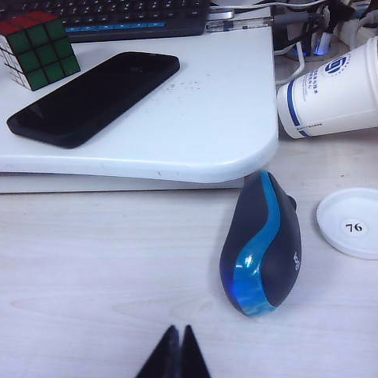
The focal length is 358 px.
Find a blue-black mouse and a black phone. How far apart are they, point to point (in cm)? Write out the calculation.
Blue-black mouse: pixel (263, 245), depth ≈ 20.0 cm
Black phone: pixel (94, 95), depth ≈ 32.8 cm
Gap across the image ≈ 18.0 cm
Depth gap = 32.8 - 20.0 = 12.8 cm
Straight-line distance = √(gap across the image² + depth gap²) = √(18.0² + 12.8²) = 22.1 cm
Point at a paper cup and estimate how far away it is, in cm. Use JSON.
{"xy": [338, 88], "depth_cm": 29.4}
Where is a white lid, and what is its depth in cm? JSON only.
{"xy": [367, 223], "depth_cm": 27.3}
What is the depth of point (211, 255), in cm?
26.4
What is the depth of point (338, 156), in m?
0.337
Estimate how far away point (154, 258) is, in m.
0.268
